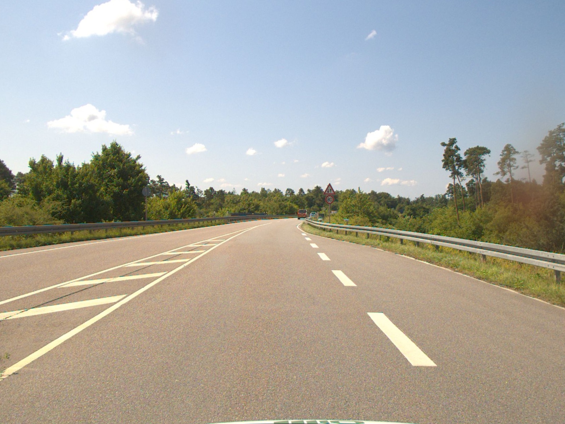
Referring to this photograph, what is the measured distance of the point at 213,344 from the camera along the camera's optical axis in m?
6.56

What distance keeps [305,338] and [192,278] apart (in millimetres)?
6125

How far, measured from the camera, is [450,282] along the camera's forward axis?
1253cm

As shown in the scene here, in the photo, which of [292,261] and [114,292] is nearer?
[114,292]

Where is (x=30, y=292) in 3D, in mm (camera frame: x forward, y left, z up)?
(10277, 4510, -1370)

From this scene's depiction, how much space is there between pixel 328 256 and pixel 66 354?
44.2ft

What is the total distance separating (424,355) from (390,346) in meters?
0.46

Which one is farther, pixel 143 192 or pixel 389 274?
pixel 143 192

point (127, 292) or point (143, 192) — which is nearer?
point (127, 292)

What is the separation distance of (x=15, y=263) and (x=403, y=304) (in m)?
10.8

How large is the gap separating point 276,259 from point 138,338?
36.4 ft

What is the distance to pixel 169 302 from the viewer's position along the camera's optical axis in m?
9.26

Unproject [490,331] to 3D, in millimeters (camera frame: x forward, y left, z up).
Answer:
(7407, -2711, -1486)

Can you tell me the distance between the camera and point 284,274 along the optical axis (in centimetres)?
1362

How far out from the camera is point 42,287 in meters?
10.9

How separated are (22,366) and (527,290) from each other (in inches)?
366

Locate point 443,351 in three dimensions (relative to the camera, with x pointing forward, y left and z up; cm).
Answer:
(631, -178, -147)

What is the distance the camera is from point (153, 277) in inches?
497

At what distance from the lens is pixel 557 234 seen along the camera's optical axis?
4704cm

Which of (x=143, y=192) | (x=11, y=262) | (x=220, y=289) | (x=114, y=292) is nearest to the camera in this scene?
(x=114, y=292)

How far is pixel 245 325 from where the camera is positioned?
7596mm

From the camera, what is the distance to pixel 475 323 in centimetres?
798

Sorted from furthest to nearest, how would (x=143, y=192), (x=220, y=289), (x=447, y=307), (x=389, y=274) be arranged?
(x=143, y=192) → (x=389, y=274) → (x=220, y=289) → (x=447, y=307)
